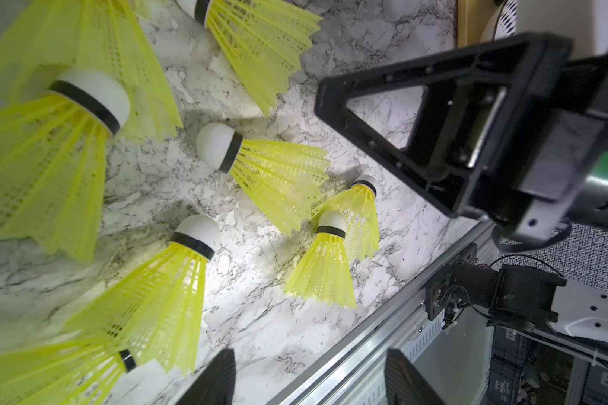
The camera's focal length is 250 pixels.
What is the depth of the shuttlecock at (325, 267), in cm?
20.3
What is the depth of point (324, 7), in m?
0.205
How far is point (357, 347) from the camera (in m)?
0.308
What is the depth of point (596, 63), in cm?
7.4
